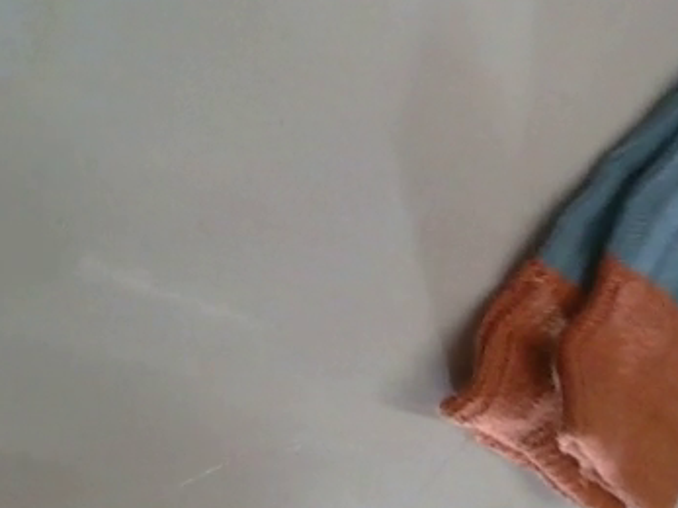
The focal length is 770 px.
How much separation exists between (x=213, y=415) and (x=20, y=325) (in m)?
0.04

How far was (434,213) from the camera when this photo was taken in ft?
0.44

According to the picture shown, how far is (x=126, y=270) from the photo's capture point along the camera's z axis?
0.12m

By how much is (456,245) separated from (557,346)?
0.098 ft

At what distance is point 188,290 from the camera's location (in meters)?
0.12

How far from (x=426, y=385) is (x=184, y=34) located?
0.280 feet

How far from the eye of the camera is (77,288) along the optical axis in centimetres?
11.6

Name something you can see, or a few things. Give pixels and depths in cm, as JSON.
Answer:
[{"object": "cuff", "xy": [591, 391], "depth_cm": 14.7}]

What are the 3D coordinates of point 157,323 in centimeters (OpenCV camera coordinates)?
(-2.9, 1.1, 12.4)

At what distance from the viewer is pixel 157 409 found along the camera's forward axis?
13.3 centimetres

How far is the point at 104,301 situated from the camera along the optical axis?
0.12 meters

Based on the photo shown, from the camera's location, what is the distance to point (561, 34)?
12.5cm

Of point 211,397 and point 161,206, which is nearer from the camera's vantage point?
point 161,206

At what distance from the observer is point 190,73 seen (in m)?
0.11

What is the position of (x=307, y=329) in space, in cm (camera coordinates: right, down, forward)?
(-0.5, 1.3, 13.6)

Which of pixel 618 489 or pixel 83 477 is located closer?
pixel 83 477

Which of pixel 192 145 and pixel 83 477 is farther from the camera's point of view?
pixel 83 477

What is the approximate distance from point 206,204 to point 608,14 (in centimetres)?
7.3
